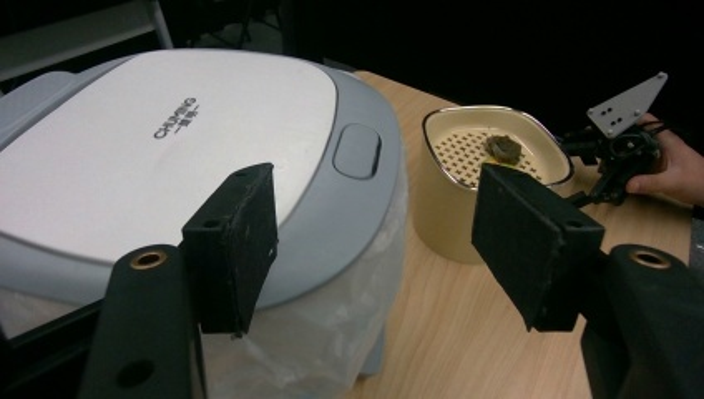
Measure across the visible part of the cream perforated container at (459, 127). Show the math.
Real span ≈ 18.2 cm
Edges: (415, 226), (529, 116)
Span in pixels = √((529 - 415)² + (226 - 116)²) = 158 px
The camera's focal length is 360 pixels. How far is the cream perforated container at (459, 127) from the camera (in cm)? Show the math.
Depth = focal length × real span / span in pixels = 360 × 18.2 / 158 = 41.5 cm
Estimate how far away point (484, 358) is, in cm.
35.4
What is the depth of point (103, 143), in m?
0.171
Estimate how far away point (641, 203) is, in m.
0.510
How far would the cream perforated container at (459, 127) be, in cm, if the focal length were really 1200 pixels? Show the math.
Depth = focal length × real span / span in pixels = 1200 × 18.2 / 158 = 138.2 cm
